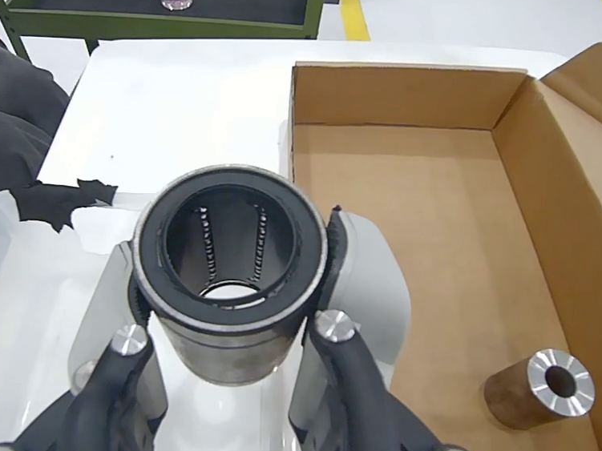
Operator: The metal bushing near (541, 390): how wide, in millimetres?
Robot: 40
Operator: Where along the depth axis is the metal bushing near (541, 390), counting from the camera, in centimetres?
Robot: 20.5
